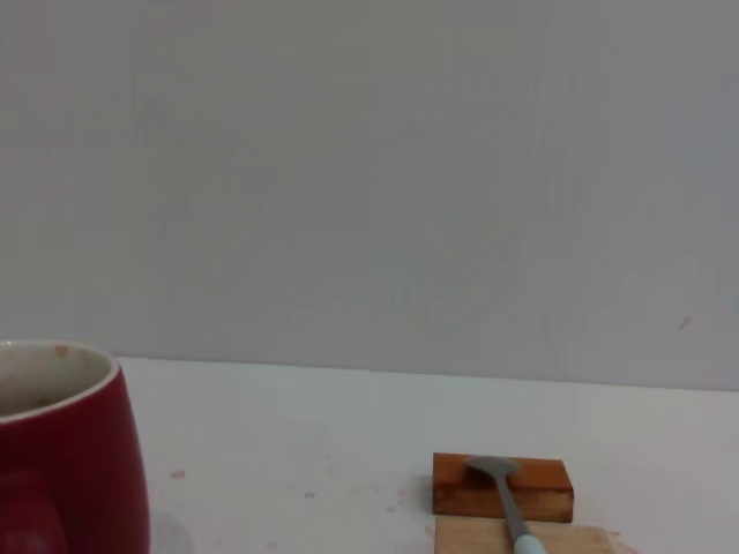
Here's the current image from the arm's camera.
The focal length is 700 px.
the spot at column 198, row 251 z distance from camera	475 mm.
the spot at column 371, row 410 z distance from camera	422 mm.
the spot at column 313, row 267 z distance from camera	471 mm.
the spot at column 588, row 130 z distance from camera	431 mm.
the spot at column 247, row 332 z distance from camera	489 mm.
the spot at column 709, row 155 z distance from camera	429 mm.
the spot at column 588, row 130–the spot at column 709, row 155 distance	74 mm.
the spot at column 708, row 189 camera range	435 mm.
